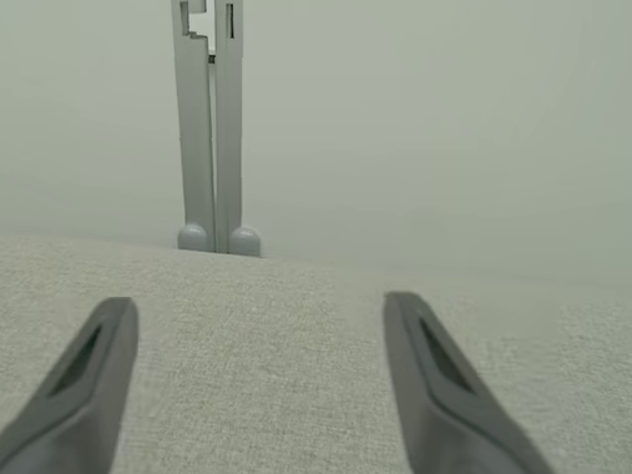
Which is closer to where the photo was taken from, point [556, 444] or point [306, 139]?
That would be point [556, 444].

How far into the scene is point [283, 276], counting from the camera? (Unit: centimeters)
42 cm or so.

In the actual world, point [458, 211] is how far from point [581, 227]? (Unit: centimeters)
It comes to 13 cm.

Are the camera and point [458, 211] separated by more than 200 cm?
No.

